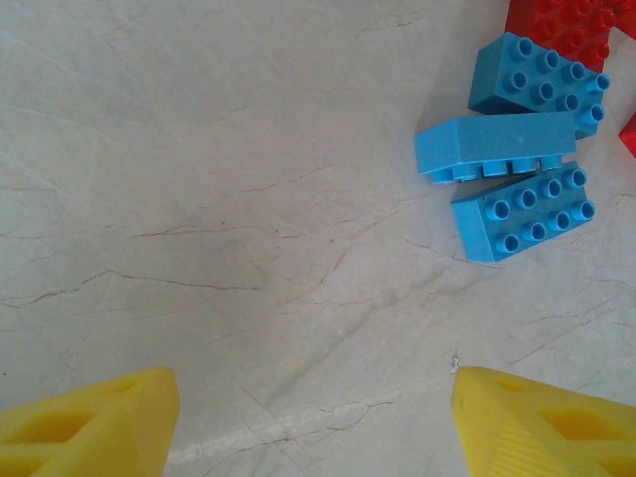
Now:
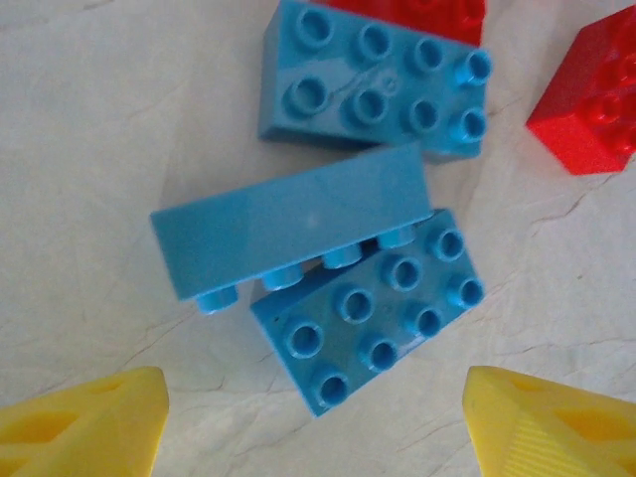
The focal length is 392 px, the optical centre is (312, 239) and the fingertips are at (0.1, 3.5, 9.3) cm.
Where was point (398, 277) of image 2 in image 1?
[548, 190]
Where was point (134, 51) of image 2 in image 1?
[416, 50]
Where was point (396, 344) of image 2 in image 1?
[544, 227]
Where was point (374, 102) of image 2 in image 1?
[545, 92]
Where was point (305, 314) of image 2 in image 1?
[498, 199]
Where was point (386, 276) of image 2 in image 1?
[543, 187]
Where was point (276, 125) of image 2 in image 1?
[496, 95]
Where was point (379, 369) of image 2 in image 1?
[535, 239]
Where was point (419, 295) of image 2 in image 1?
[555, 208]
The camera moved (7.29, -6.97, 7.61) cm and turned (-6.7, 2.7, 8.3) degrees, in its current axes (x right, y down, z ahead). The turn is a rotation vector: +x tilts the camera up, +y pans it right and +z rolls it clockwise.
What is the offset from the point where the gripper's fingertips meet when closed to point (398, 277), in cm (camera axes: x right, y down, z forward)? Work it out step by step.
In image 1: (548, 190)
Lens distortion: small
Corrected for the turn = (548, 190) rotated by (6.7, -2.7, -8.3) degrees = (517, 112)
Disparity in y = 112 - 277 = -165 px
Pixels from centre = 112 - 239 = -127 px
Depth = (focal length * move down - pixels from centre * move ahead) / disparity = (392 * (-6.97) - (-127) * 7.61) / (-165) = (-2732.24 - (-966.47)) / (-165) = -1765.77 / (-165) = 10.7 cm
Right of the camera = (x - centre x) * depth / focal length = (398 - 312) * 10.7 / 392 = 2.3 cm
Down from the camera = (y - centre y) * depth / focal length = (277 - 239) * 10.7 / 392 = 1.0 cm
Offset = (right, down, depth) - fingertips = (2.3, 1.0, 10.7) - (0.1, 3.5, 9.3) = (2.2, -2.5, 1.4) cm
Would the fingertips close on that exact spot? no
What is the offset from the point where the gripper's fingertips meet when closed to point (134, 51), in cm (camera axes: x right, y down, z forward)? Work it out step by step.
In image 1: (416, 50)
Lens distortion: small
Corrected for the turn = (416, 50) rotated by (6.7, -2.7, -8.3) degrees = (370, -21)
Disparity in x = 370 - 134 = 236 px
Pixels from centre = 370 - 312 = 58 px
Depth = (focal length * move right - pixels from centre * move ahead) / disparity = (392 * 7.29 - 58 * 7.61) / 236 = (2857.68 - 441.38) / 236 = 2416.3 / 236 = 10.2 cm
Right of the camera = (x - centre x) * depth / focal length = (134 - 312) * 10.2 / 392 = -4.6 cm
Down from the camera = (y - centre y) * depth / focal length = (51 - 239) * 10.2 / 392 = -4.9 cm
Offset = (right, down, depth) - fingertips = (-4.6, -4.9, 10.2) - (0.1, 3.5, 9.3) = (-4.7, -8.4, 0.9) cm
Would the fingertips close on that exact spot? no
